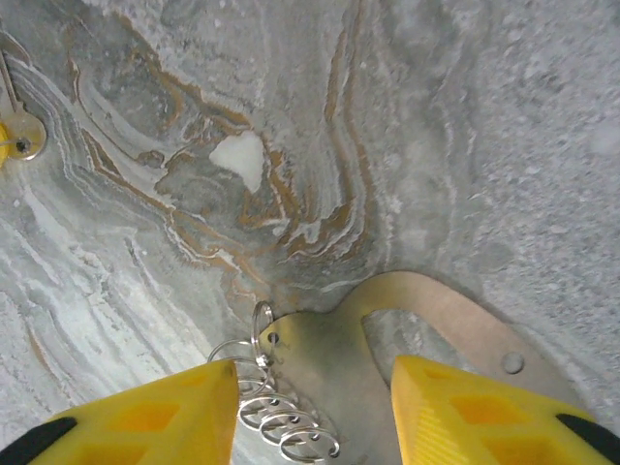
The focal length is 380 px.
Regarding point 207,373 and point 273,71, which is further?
point 273,71

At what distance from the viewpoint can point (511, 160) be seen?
0.131 meters

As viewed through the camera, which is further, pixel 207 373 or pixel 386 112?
pixel 386 112

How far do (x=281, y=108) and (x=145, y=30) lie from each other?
56 millimetres

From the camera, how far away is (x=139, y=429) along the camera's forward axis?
2.80 inches

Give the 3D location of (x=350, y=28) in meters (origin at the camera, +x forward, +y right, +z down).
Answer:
(0.129, 0.013, -0.070)

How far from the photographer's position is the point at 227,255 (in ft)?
0.461

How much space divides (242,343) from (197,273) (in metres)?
0.032

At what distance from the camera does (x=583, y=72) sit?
0.126 m

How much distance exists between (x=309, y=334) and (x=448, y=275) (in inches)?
2.17

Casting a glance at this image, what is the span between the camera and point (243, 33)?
132 mm

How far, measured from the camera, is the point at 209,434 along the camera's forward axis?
0.069 metres

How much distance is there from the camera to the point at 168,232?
14.1 cm

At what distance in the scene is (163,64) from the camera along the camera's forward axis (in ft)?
0.442

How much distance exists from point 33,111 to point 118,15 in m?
0.048

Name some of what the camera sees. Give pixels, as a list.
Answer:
- keyring (320, 350)

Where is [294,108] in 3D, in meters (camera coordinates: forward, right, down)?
(0.133, -0.006, -0.044)
